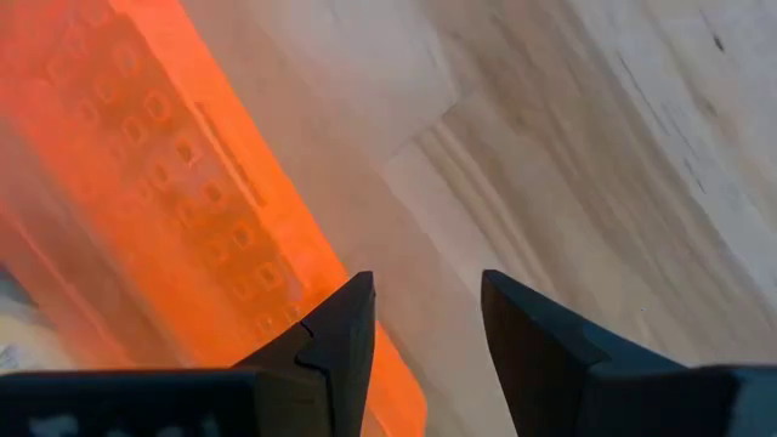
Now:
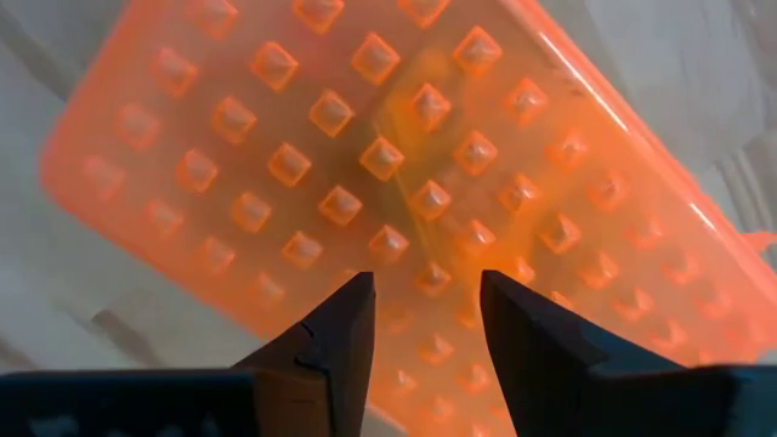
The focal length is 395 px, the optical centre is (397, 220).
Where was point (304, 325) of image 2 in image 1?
on the gripper
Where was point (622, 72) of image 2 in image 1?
[270, 35]
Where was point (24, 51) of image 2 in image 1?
out of view
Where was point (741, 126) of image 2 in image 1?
[428, 90]
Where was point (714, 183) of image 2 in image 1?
[418, 165]
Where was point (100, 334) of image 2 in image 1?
out of view
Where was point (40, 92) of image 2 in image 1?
out of view
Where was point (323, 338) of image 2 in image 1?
on the gripper
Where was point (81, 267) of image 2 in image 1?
out of view
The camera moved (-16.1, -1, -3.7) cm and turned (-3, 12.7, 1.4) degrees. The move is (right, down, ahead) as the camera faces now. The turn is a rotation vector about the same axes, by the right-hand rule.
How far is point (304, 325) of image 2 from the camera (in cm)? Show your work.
Same point in image 1: it moves with the camera, so can't triangulate
Depth by eye ~ 7.2 cm
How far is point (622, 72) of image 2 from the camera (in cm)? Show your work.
Same point in image 1: (270, 35)
Lens distortion: small
Corrected for the turn = (270, 35) rotated by (3, -12.7, -1.4) degrees = (153, -8)
Parallax in x = 153 - 622 = -469 px
Pixels from centre = 153 - 397 = -244 px
Depth = (focal length * move right - pixels from centre * move ahead) / parallax = (395 * (-16.1) - (-244) * (-3.7)) / (-469) = (-6359.5 - 902.8) / (-469) = -7262.3 / (-469) = 15.5 cm
